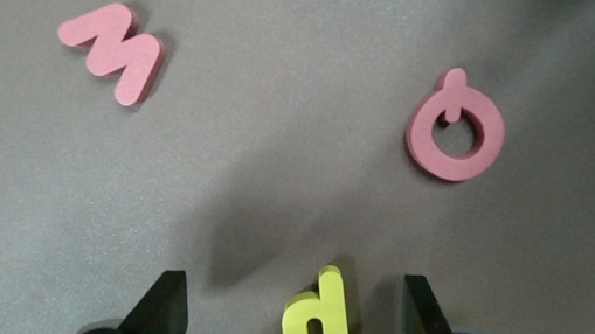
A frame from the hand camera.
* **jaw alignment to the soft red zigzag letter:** Left by 6.3 cm and up by 9.8 cm
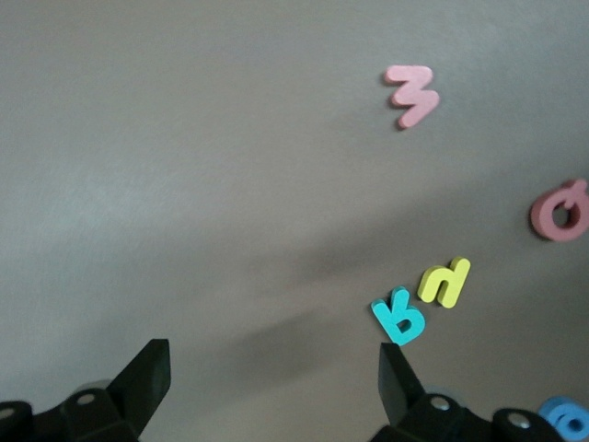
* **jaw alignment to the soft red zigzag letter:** Right by 7.9 cm and up by 14.3 cm
